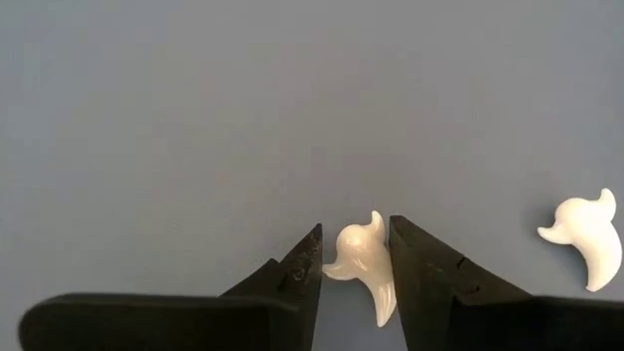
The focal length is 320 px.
**Question:** Quick one: depth of the point at [429, 202]? Tell me briefly.
**Answer:** Approximately 11.9 cm.

**Question:** how far away is the point at [24, 267] from the camera in this shot
Tell me briefly.
**Answer:** Around 10.3 cm.

**Question:** So how far away from us is the point at [198, 49] in this picture? Tell me briefly.
**Answer:** About 13.3 cm.

**Question:** How far back from the lens is the point at [358, 283]? Answer in a sentence.
**Answer:** It's about 10.6 cm away.

**Question:** For the log: distance between the point at [198, 49] and the point at [358, 283]? Tell me briefly.
**Answer:** Straight line: 11.1 cm.

**Question:** Depth reading at the point at [486, 250]? Tell me briefly.
**Answer:** Somewhere near 11.4 cm.

**Question:** Let me check the distance from the point at [470, 128] to the point at [24, 267]. Tell me briefly.
**Answer:** approx 16.6 cm

